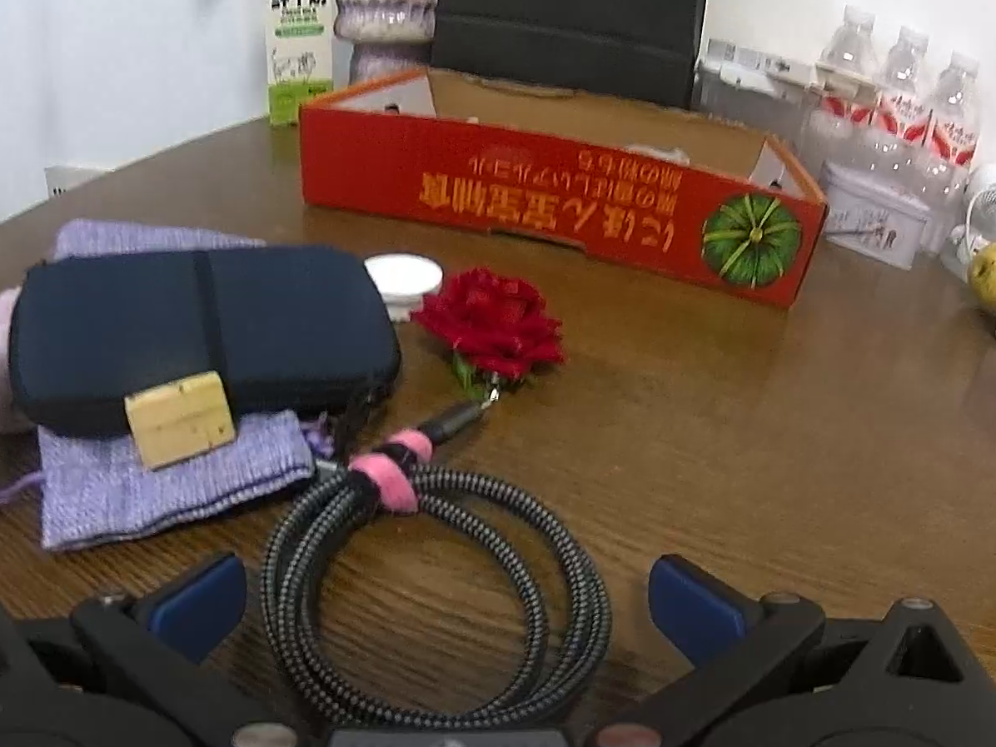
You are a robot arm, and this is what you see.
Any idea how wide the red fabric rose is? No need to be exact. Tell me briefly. The real-world width of the red fabric rose is close to 5 centimetres.
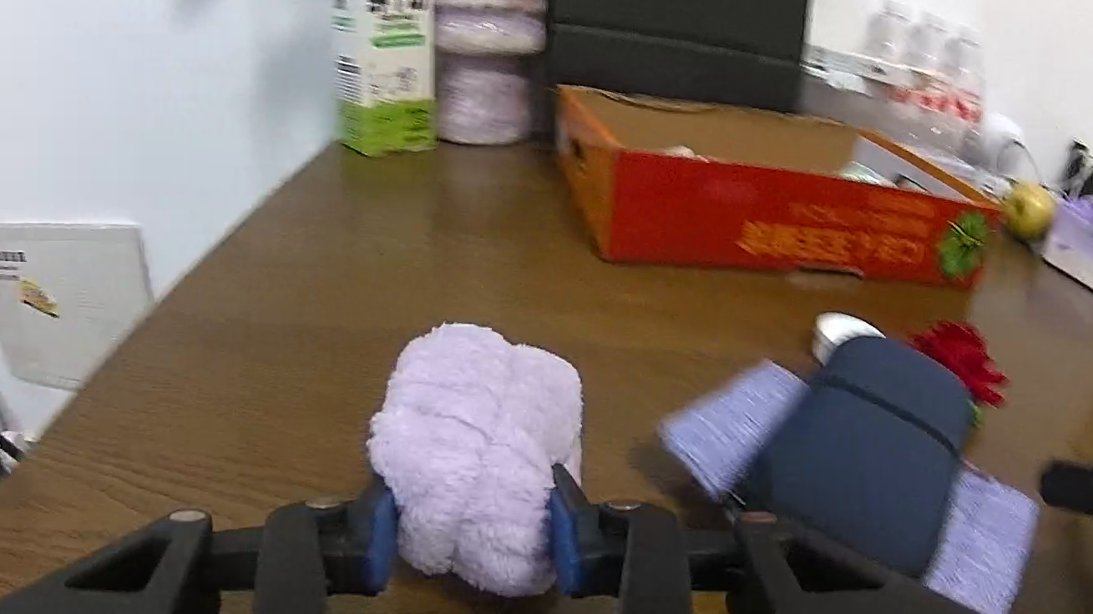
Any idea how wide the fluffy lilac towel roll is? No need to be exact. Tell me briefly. The real-world width of the fluffy lilac towel roll is close to 4 centimetres.
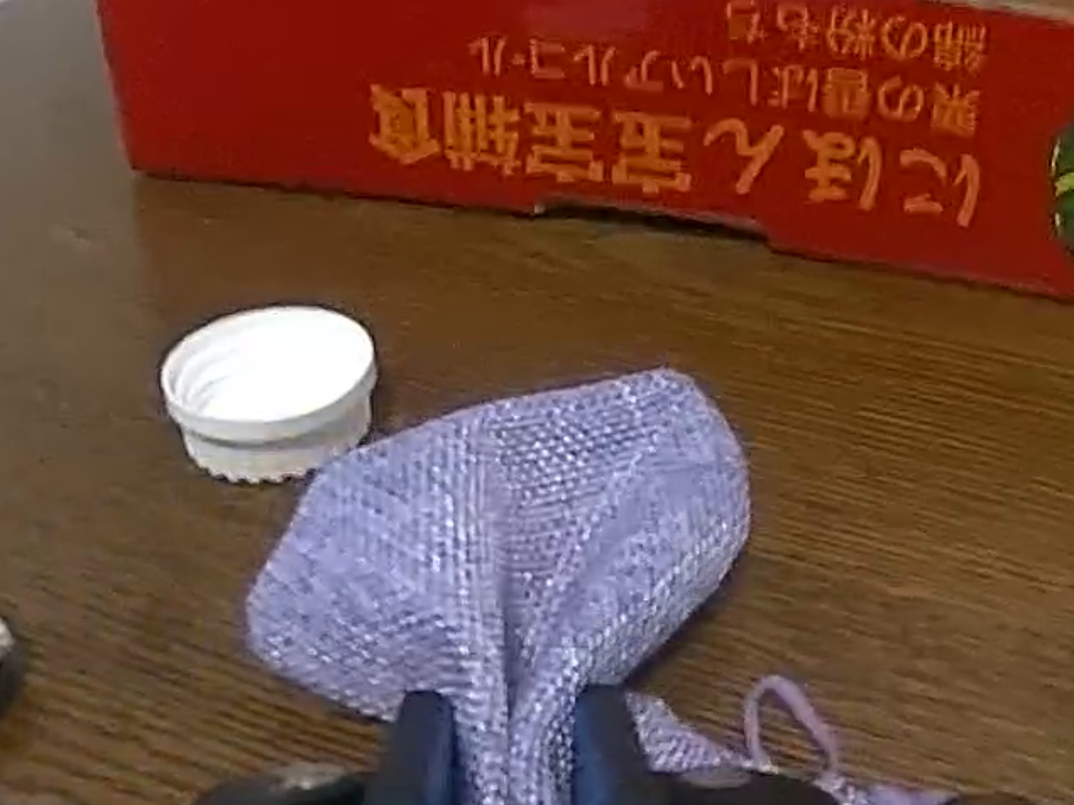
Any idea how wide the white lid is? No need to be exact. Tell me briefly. The real-world width of the white lid is close to 4 centimetres.
